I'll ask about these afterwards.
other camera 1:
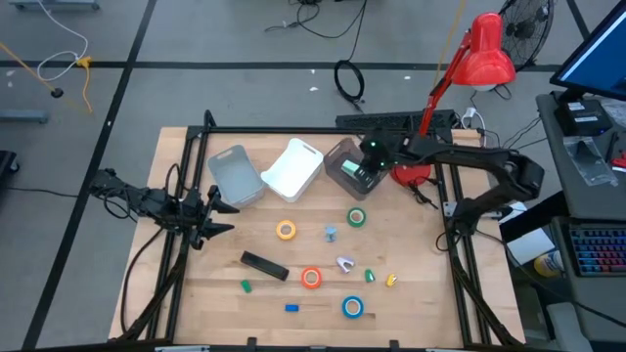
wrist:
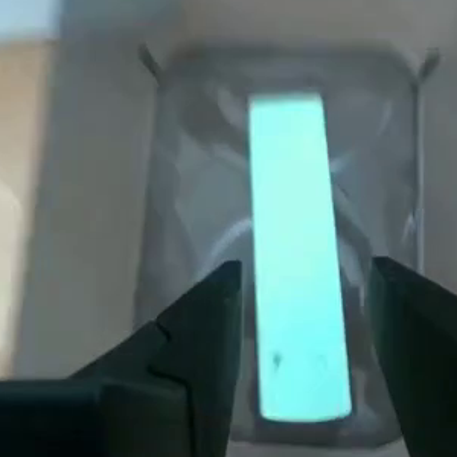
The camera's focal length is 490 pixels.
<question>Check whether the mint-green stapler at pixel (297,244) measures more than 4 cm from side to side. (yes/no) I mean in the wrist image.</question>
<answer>No.</answer>
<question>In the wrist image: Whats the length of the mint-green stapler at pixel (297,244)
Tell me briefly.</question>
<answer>11.5 cm end to end.</answer>
